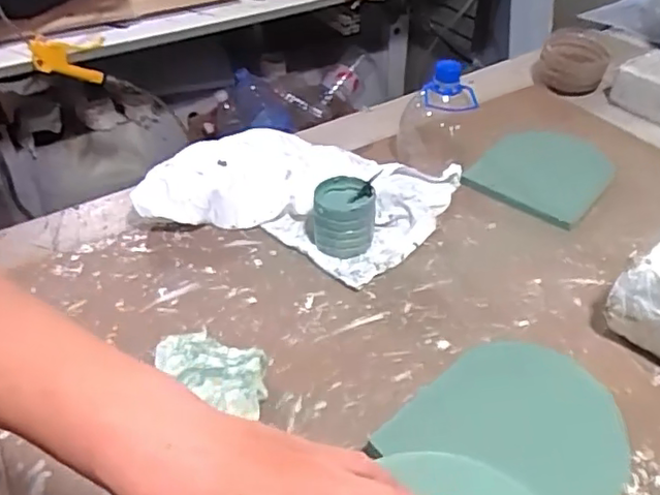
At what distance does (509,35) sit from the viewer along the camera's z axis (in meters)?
1.650

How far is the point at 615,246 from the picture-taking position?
672 mm

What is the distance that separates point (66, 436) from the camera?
252 millimetres

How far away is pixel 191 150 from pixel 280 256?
17.6 centimetres

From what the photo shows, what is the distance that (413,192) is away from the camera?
0.754 m

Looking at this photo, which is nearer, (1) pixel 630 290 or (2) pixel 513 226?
(1) pixel 630 290

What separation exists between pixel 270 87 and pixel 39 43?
2.286 feet

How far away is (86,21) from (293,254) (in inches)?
35.65

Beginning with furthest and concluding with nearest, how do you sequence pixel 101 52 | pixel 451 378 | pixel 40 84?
pixel 40 84 → pixel 101 52 → pixel 451 378

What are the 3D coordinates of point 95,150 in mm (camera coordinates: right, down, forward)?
(-635, -268, 1692)

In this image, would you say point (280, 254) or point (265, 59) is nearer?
point (280, 254)

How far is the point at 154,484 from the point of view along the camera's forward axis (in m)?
0.250

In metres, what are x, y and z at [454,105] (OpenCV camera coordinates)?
(0.151, -0.171, 0.733)

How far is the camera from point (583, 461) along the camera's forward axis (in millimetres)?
463

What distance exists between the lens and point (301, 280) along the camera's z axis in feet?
2.107

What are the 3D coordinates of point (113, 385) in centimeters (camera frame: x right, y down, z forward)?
(-9.0, 5.7, 26.5)

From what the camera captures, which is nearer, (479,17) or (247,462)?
(247,462)

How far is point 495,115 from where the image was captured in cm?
92.2

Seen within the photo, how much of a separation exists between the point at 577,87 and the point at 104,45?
0.888m

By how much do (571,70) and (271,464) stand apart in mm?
867

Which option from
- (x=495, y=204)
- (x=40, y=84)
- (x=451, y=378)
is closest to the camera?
(x=451, y=378)

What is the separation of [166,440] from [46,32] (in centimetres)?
126.3

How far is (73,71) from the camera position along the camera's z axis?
117.4 cm
